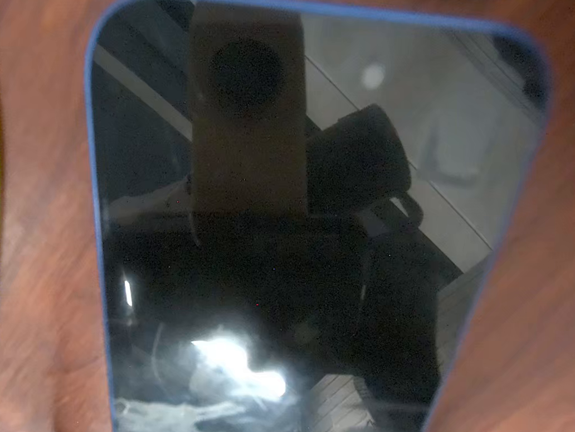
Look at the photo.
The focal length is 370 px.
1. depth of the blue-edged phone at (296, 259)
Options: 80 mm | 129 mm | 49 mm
80 mm
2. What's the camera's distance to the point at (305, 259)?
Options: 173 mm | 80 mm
80 mm
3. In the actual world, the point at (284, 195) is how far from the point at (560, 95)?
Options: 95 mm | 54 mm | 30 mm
54 mm
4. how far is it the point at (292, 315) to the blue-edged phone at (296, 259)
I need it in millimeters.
13 mm
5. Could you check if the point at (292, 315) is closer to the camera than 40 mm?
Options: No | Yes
No
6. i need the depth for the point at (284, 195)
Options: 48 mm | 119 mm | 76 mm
76 mm
